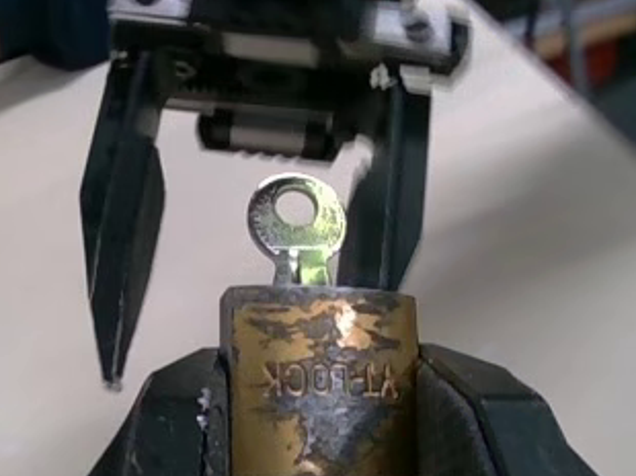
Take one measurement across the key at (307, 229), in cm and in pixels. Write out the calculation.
True size: about 1.4 cm
Edge pixels: (249, 229), (345, 229)
Size in the image = 345 - 249 = 96 px
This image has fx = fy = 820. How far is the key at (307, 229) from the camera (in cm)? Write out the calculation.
Distance from the camera = focal length * true size / size in the image = 820 * 1.4 / 96 = 12.0 cm
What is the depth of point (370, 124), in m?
0.172
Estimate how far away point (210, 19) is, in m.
0.156
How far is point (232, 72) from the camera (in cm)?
17.0
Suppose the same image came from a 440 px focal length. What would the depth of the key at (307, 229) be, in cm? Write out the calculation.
Distance from the camera = focal length * true size / size in the image = 440 * 1.4 / 96 = 6.4 cm
